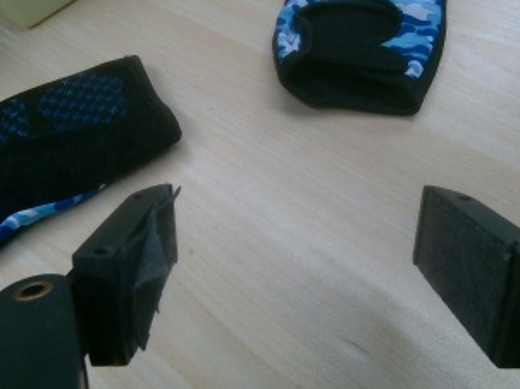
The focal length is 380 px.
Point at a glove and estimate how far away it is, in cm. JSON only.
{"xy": [359, 31], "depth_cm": 18.8}
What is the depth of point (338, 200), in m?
0.150
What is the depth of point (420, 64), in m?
0.168
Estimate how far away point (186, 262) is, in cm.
14.4
